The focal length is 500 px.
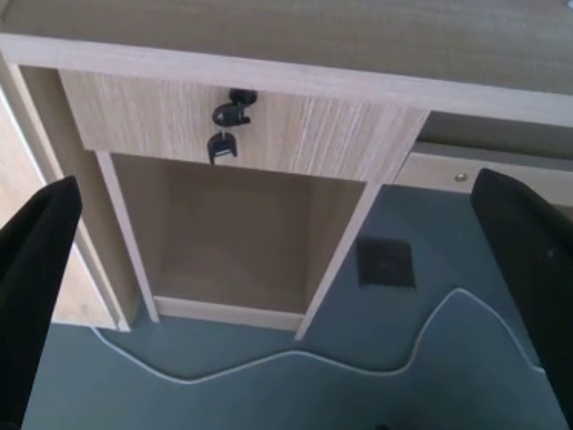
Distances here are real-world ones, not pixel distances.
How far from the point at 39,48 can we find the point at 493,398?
0.997 meters

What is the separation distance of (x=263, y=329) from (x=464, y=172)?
0.617 metres

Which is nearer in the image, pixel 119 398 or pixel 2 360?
pixel 2 360

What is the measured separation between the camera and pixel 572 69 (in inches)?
14.96

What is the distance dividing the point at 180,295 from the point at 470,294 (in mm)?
622

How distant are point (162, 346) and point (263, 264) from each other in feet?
0.851

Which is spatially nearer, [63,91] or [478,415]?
[63,91]

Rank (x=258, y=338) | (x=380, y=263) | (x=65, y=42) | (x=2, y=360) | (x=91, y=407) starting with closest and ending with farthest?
(x=2, y=360), (x=65, y=42), (x=91, y=407), (x=258, y=338), (x=380, y=263)

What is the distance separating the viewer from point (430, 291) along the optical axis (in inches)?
43.26

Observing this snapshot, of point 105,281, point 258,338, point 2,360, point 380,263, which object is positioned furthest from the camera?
point 380,263

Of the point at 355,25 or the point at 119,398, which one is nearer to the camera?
the point at 355,25

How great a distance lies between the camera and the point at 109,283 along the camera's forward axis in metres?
0.715

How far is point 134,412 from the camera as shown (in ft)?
2.905

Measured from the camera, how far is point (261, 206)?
0.975 metres

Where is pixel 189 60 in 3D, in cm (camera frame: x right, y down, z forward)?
(-6.8, -10.9, 34.8)

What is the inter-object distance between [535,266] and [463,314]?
3.417ft

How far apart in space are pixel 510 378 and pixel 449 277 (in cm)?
22.4

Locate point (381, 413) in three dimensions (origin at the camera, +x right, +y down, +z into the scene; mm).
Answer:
(177, 374, 962)

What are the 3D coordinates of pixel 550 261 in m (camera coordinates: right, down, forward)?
(0.052, 0.009, 0.104)

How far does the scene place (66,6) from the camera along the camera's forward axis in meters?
0.351

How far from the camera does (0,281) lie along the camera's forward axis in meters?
0.088

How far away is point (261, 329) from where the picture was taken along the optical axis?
997 mm

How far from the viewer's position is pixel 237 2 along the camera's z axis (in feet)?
1.236
